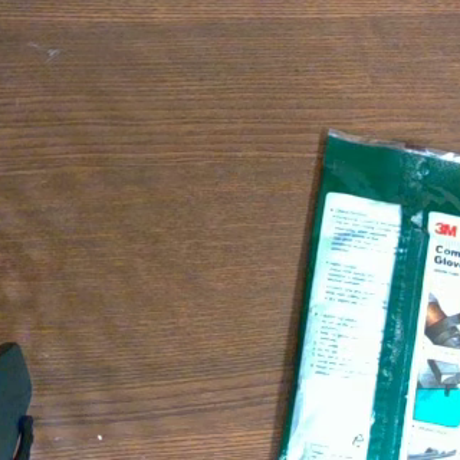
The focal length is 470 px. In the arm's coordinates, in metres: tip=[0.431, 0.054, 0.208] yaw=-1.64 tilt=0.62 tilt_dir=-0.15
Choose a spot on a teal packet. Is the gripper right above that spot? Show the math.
Teal packet: pixel (414, 209)
Where the gripper would land: (239, 306)
Error right in the picture ~ 0.118 m
Error up in the picture ~ 0.065 m
Picture right, in the arm's axes = (cos(yaw), sin(yaw)) = (cos(-1.64), sin(-1.64)) = (-0.069, -0.998)
Picture up, in the arm's axes = (-sin(yaw), cos(yaw)) = (0.998, -0.069)
Move = error right * picture right + error up * picture up = 0.118 * (-0.069, -0.998) + 0.065 * (0.998, -0.069) = (0.057, -0.122) m
Goal = tip + move = (0.431, 0.054) + (0.057, -0.122) = (0.488, -0.068) m
Length of the move = sqrt(0.057**2 + (-0.122)**2) = 0.135 m
Lined up (within 0.02 m)? 0.135 >= 0.02, so no
